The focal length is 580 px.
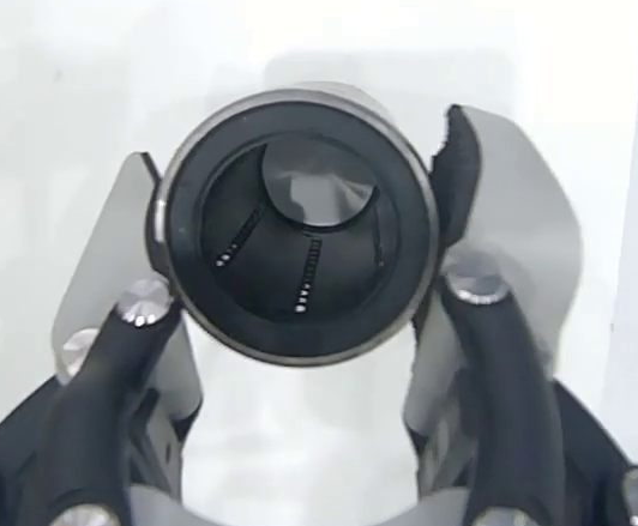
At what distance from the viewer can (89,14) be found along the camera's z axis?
0.519 ft

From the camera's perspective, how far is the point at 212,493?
20.8 cm

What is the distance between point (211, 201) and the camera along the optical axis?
0.104 meters

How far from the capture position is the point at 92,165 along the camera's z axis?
17.4cm

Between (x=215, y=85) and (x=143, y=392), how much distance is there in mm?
104

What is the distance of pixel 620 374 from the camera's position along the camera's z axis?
0.822 metres

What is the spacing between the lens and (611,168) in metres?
0.159

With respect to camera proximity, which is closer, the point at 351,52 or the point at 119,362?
the point at 119,362

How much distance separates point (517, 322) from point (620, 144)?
0.335 feet

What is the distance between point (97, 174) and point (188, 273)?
9.4 cm

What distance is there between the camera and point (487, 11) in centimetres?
14.7

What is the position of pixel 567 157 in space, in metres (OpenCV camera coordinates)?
(0.069, -0.029, 0.159)

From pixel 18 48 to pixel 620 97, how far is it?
0.178 m

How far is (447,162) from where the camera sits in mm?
102

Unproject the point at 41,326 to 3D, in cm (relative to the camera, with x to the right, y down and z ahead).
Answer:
(-9.4, 2.1, 19.4)

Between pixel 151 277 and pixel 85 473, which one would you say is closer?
pixel 85 473

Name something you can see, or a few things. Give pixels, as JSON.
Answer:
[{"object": "black-lined round metal bearing", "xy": [296, 249]}]

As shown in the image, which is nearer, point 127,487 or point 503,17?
point 127,487
